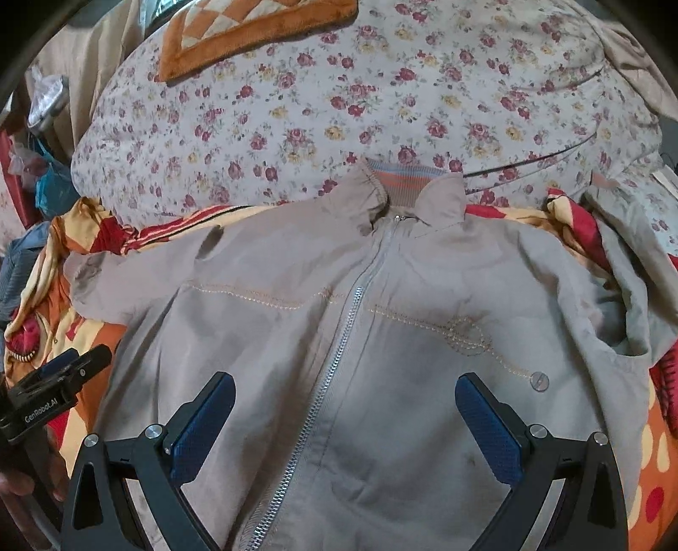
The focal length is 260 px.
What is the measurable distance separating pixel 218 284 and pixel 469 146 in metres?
0.353

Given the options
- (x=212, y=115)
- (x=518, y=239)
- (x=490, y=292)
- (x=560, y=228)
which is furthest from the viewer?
(x=212, y=115)

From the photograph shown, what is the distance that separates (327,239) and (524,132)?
1.094 feet

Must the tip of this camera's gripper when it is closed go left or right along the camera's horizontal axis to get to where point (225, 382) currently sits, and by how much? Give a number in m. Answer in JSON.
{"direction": "left", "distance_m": 0.050}

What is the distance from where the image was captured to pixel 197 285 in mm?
229

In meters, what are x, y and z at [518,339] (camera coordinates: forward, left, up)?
(0.159, -0.130, -0.029)

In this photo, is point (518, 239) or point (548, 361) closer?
point (548, 361)

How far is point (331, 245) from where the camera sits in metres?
0.256

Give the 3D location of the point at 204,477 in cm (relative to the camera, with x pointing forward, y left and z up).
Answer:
(10.0, 7.1, -9.2)

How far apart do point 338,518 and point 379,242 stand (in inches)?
9.37

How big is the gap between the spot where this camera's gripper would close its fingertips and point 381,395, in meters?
0.037

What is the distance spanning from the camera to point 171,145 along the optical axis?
0.365 m

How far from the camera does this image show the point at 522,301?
7.13 inches

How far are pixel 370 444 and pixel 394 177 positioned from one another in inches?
11.75

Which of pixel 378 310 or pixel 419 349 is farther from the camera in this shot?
pixel 378 310

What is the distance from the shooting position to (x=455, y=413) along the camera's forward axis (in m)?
0.133

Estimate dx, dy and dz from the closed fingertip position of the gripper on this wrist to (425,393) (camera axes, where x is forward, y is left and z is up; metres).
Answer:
(0.018, -0.050, -0.020)

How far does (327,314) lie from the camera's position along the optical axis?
18.9 centimetres

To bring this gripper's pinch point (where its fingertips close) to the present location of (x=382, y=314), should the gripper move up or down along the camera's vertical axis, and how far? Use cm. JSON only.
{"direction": "up", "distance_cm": 2.6}

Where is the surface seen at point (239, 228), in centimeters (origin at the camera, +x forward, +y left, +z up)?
(33.2, 14.0, 9.9)

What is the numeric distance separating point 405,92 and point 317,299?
0.325 meters

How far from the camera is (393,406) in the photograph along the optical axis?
0.468ft

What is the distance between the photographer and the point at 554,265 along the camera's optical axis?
0.536ft

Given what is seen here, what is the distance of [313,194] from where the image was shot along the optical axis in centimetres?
35.4

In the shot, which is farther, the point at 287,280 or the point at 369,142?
the point at 369,142

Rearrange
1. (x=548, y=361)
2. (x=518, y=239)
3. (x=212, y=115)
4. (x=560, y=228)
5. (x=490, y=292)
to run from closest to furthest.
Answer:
(x=548, y=361) → (x=490, y=292) → (x=518, y=239) → (x=560, y=228) → (x=212, y=115)

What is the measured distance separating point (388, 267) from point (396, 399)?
118mm
